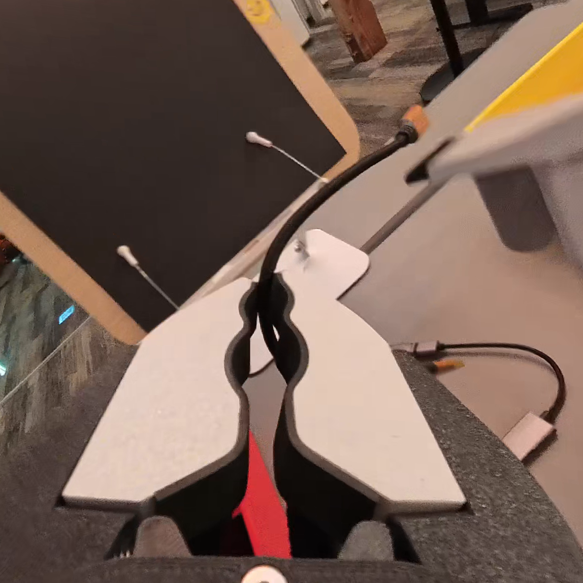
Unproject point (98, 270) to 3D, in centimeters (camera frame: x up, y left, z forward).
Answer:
(2.0, 19.7, 40.5)

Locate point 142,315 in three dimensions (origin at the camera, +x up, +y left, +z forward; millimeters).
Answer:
(-26, 158, 420)

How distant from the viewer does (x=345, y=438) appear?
0.240 feet

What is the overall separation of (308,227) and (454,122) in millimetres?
265

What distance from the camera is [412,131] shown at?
0.18 metres

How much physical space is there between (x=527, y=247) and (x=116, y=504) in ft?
0.65

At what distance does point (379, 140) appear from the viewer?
2184 millimetres

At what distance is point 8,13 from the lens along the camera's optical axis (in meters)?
0.39

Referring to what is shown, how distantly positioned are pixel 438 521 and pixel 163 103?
0.43 metres

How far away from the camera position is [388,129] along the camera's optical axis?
86.75 inches

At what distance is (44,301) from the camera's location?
12.189 ft

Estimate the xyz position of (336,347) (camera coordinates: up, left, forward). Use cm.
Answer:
(-1.3, -1.0, 9.6)

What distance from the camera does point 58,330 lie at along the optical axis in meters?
3.03

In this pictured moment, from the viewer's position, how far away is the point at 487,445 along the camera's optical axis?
0.07 m

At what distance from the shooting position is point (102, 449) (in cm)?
6.8

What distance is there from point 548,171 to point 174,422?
0.13 meters
